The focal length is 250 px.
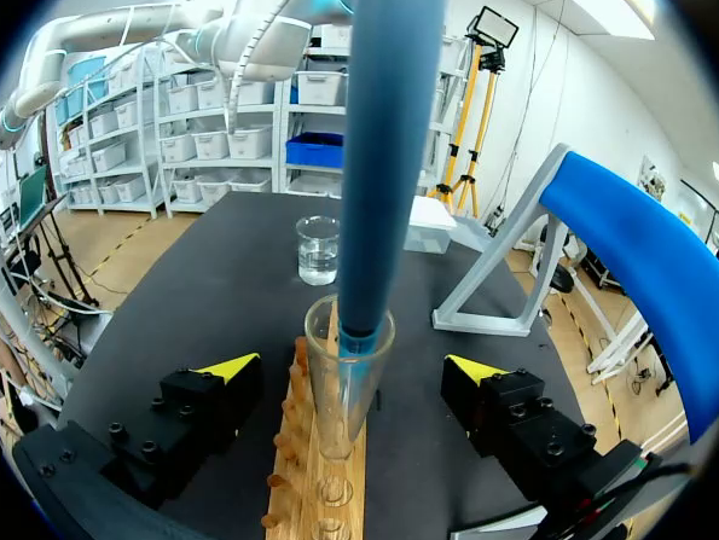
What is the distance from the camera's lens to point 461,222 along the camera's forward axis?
576 mm

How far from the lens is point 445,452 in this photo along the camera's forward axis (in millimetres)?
195

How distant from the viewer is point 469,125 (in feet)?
5.853

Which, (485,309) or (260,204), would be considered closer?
(485,309)

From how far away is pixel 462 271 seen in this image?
17.55 inches

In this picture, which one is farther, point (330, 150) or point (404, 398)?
point (330, 150)

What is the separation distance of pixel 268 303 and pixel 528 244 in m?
2.777

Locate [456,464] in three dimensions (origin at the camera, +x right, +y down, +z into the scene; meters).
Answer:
(0.096, 0.191, 0.183)

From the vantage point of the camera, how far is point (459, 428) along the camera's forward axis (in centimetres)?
21.7

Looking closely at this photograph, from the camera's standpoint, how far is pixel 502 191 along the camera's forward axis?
2164 mm

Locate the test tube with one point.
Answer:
(347, 410)

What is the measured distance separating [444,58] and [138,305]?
1.868 meters

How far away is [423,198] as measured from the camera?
1.723 ft

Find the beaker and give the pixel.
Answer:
[319,248]

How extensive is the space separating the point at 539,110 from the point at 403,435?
276.8 cm

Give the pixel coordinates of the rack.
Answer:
[319, 500]

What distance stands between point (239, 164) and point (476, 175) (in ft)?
6.715

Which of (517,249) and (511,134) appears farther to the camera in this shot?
(517,249)

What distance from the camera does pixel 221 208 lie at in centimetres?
53.4

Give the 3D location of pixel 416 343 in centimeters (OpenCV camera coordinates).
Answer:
(7.2, 9.3, 30.7)

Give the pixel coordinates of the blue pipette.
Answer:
[383,145]
